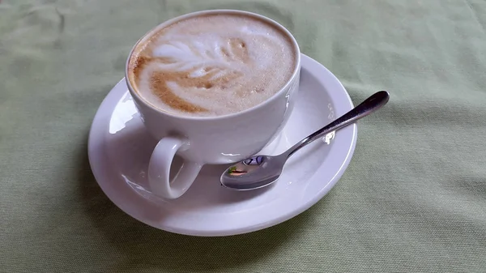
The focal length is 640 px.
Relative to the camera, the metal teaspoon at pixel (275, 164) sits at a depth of 15 in.
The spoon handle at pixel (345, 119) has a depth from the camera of 15 in.
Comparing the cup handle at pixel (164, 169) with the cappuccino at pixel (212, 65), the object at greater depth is the cappuccino.
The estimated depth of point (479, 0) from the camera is 20 in.
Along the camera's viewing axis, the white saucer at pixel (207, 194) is 14 in out.
